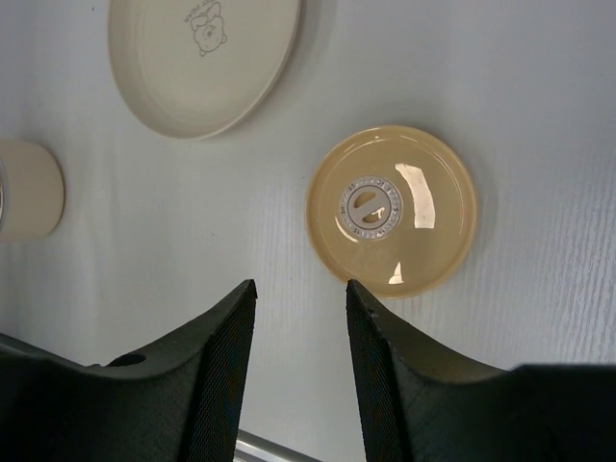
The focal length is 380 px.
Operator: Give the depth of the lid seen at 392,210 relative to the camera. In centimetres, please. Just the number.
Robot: 25.2
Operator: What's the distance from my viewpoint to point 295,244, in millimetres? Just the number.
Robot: 298
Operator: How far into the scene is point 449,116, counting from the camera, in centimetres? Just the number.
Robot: 24.1
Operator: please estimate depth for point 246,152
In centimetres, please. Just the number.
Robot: 31.2
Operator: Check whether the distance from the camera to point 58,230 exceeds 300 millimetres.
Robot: yes
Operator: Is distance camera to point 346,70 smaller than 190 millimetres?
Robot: no
